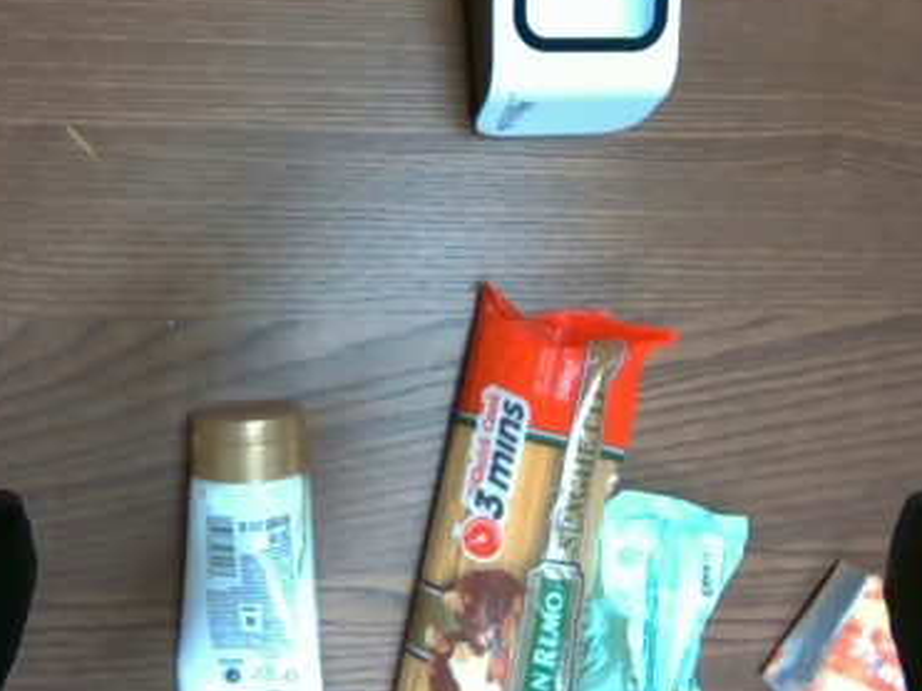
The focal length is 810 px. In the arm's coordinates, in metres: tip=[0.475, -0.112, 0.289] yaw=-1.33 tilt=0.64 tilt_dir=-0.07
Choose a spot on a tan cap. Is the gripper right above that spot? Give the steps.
Tan cap: pixel (249, 436)
Spot straight below the gripper: (306, 414)
Offset right in the picture ≈ -0.025 m
Offset up in the picture ≈ -0.007 m
Picture right, in the arm's axes = (cos(yaw), sin(yaw)) = (cos(-1.33), sin(-1.33)) = (0.238, -0.971)
Picture up, in the arm's axes = (-sin(yaw), cos(yaw)) = (0.971, 0.238)
Move = offset right × picture right + offset up × picture up = -0.025 × (0.238, -0.971) + (-0.007) × (0.971, 0.238) = (-0.013, 0.023) m
Target = tip + move = (0.475, -0.112) + (-0.013, 0.023) = (0.462, -0.089) m
Length of the move = √((-0.013)² + 0.023²) = 0.026 m
Lined up (within 0.02 m)? 0.026 ≥ 0.02, so no
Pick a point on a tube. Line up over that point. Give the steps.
Tube: pixel (249, 612)
Spot straight below the gripper: (306, 414)
Offset right in the picture ≈ -0.022 m
Offset up in the picture ≈ -0.079 m
Picture right, in the arm's axes = (cos(yaw), sin(yaw)) = (cos(-1.33), sin(-1.33)) = (0.238, -0.971)
Picture up, in the arm's axes = (-sin(yaw), cos(yaw)) = (0.971, 0.238)
Move = offset right × picture right + offset up × picture up = -0.022 × (0.238, -0.971) + (-0.079) × (0.971, 0.238) = (-0.082, 0.003) m
Target = tip + move = (0.475, -0.112) + (-0.082, 0.003) = (0.393, -0.109) m
Length of the move = √((-0.082)² + 0.003²) = 0.082 m
Lined up before the move (within 0.02 m)? 0.082 ≥ 0.02, so no
